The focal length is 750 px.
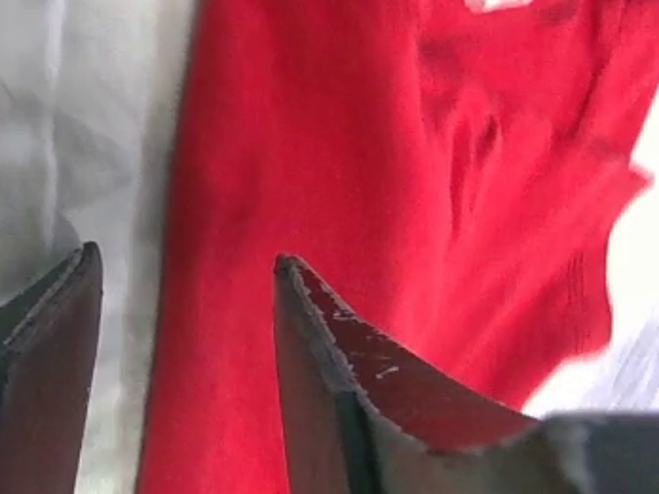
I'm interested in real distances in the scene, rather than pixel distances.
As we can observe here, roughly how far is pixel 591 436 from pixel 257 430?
15.6 cm

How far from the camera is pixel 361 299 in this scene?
172 millimetres

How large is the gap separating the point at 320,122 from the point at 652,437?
12.0 centimetres

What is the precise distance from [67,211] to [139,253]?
0.023 metres

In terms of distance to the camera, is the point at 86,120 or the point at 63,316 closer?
the point at 63,316

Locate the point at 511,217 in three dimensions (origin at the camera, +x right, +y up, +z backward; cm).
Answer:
(6.4, 1.1, -28.0)

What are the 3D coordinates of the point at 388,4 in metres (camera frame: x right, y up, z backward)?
(0.011, 0.045, -0.138)

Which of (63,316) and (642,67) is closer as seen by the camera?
(63,316)

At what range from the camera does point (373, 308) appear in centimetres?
17.4

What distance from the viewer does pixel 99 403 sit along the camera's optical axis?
6.65 inches

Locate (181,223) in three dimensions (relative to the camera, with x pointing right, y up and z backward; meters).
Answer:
(-0.031, 0.005, -0.154)

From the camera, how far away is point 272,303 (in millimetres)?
168

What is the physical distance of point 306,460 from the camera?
10.0 centimetres

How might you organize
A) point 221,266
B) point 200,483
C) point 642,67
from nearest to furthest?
1. point 221,266
2. point 200,483
3. point 642,67

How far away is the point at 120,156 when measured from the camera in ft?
0.463

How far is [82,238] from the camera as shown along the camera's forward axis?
143mm

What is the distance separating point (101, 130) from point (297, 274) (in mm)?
46

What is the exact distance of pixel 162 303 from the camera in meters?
0.168

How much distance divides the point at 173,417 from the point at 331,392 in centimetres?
10.4

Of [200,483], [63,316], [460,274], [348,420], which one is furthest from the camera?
[460,274]

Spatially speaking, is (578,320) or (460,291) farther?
(578,320)

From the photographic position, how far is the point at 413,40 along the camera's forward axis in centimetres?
14.7
